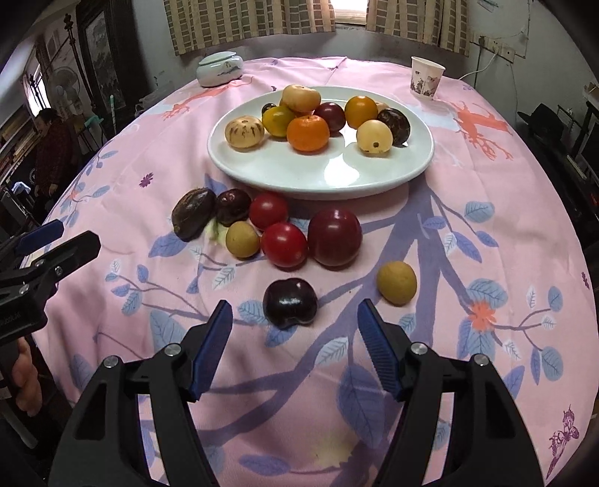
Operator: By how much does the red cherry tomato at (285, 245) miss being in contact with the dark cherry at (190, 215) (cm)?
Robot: 6 cm
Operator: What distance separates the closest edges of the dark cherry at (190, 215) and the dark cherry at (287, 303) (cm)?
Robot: 8 cm
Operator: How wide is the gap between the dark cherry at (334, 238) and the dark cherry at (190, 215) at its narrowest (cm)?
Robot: 8 cm
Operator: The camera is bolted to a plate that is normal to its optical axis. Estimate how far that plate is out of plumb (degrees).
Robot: 56°
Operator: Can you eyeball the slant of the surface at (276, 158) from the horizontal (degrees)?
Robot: 1°
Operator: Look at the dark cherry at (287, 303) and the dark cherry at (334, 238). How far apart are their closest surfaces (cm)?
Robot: 2 cm
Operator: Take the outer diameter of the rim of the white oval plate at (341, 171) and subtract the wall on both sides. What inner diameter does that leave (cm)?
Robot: 24 cm
